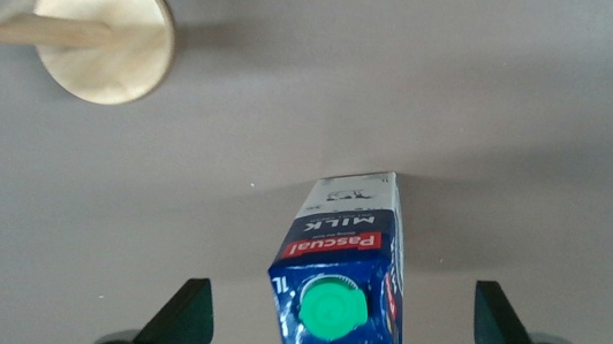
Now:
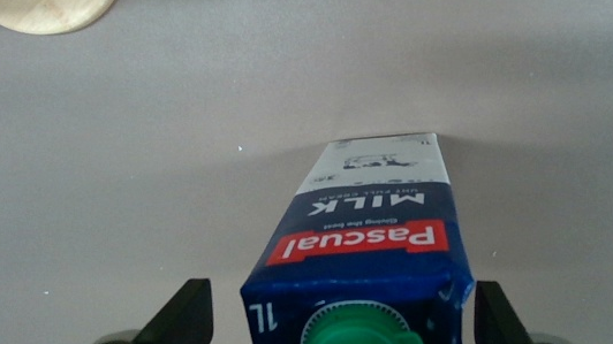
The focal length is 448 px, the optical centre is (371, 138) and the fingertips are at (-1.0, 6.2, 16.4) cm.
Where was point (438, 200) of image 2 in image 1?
[381, 221]
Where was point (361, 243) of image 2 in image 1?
[333, 245]
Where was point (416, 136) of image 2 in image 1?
[380, 175]
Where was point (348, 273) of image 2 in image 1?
[326, 260]
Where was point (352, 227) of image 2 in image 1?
[329, 237]
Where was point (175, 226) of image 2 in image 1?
[202, 243]
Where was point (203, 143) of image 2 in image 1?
[224, 181]
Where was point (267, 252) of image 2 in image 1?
[281, 251]
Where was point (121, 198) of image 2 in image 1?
[161, 222]
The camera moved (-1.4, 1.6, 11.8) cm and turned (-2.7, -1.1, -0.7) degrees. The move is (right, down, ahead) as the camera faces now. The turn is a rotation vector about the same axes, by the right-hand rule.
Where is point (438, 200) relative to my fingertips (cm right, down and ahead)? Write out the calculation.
Same point in image 1: (381, 221)
Lens distortion: small
Corrected for the turn = (381, 221) rotated by (2.7, 1.1, 0.7) degrees = (389, 200)
Shift in x = 389 - 438 = -49 px
Pixels from centre = 389 - 371 = 18 px
Depth = (focal length × move right - pixels from centre × move ahead) / shift = (448 × (-1.4) - 18 × 11.8) / (-49) = (-627.2 - 212.4) / (-49) = -839.6 / (-49) = 17.1 cm
Right of the camera = (x - centre x) × depth / focal length = (438 - 371) × 17.1 / 448 = 2.6 cm
Down from the camera = (y - centre y) × depth / focal length = (200 - 138) × 17.1 / 448 = 2.4 cm
From the fingertips = (right, down, depth) - fingertips = (2.6, 2.4, 17.1) - (-1.0, 6.2, 16.4) = (3.6, -3.8, 0.7) cm
Is that point where the fingertips would close? no
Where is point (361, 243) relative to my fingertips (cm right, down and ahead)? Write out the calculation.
Same point in image 1: (333, 245)
Lens distortion: small, but the point shifts too little to triangulate reliably
Depth ≈ 14.5 cm
Right of the camera = (x - centre x) × depth / focal length = (361 - 371) × 14.5 / 448 = -0.3 cm
Down from the camera = (y - centre y) × depth / focal length = (243 - 138) × 14.5 / 448 = 3.4 cm
From the fingertips = (right, down, depth) - fingertips = (-0.3, 3.4, 14.5) - (-1.0, 6.2, 16.4) = (0.7, -2.8, -1.9) cm
Is that point where the fingertips would close? no
